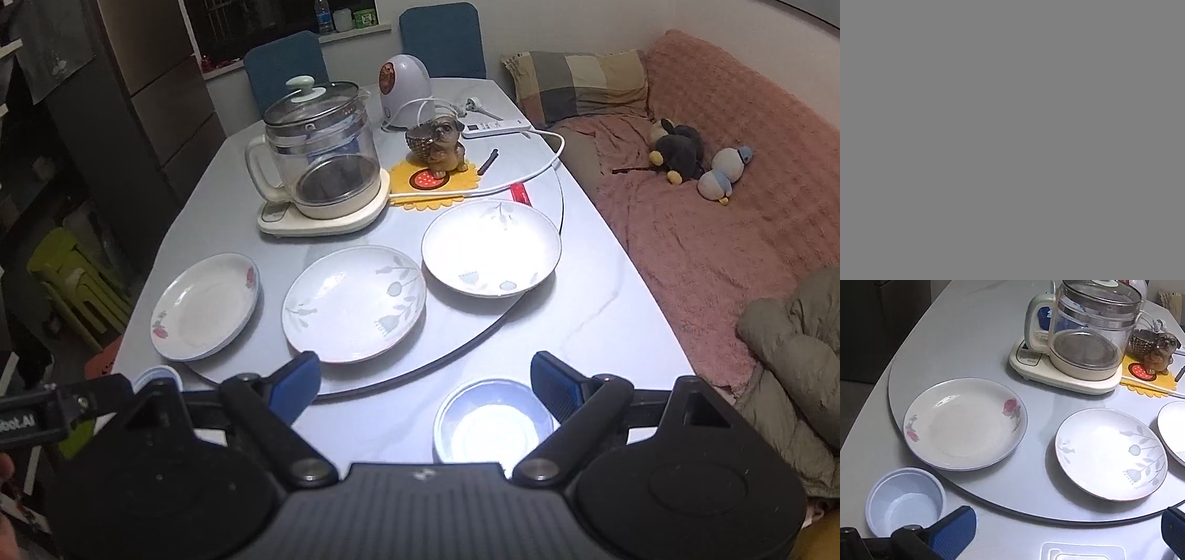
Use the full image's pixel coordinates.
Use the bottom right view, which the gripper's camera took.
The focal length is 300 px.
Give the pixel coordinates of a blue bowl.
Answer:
(905, 503)

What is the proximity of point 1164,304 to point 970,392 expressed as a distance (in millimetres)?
1595

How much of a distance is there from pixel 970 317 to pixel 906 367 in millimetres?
274

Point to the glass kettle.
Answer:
[1093, 327]

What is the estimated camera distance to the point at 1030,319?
539mm

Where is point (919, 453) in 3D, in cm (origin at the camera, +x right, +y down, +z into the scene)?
(-14.1, 4.7, 44.2)

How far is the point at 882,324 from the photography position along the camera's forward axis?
1437 mm

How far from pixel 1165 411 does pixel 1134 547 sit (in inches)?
10.90

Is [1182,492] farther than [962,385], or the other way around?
[962,385]

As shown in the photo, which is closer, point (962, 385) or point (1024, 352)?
point (962, 385)

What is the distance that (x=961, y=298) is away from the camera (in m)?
0.921

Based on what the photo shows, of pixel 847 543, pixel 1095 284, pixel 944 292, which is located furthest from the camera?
pixel 944 292

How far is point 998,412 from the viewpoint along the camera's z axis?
0.532m

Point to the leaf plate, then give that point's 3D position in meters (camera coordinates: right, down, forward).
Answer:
(1111, 453), at (0.159, 0.054, 0.473)

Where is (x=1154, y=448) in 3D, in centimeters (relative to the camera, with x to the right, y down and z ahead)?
(23.4, 4.7, 46.4)

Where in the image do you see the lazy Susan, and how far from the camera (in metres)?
(1005, 492), 0.432 metres

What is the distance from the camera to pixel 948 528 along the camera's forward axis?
116 mm

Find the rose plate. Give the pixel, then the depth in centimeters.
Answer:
[965, 424], 52.0 centimeters

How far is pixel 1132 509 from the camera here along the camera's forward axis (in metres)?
0.412

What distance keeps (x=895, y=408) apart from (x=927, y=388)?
0.078m

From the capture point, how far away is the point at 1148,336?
2.202 ft

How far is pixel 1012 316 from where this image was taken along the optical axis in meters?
0.831

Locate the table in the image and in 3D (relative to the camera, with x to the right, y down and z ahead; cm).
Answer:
(973,319), at (-11.5, -27.5, 80.5)
